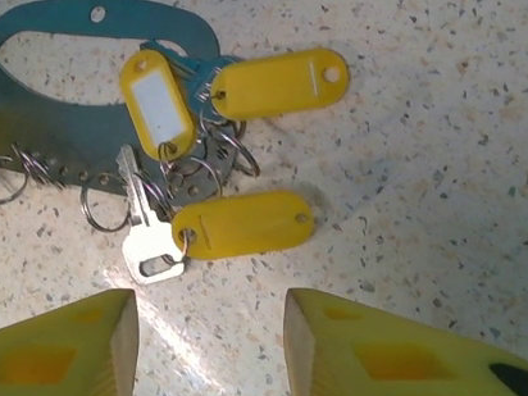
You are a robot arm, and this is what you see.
(1) To end up at the tags, should the key be nudged left or right?
Solution: Right
(2) Which is it in the photo: is the key up or down from the tags?
Solution: Down
(3) Is the width of the tags greater than 5 cm? True or false?
Solution: False
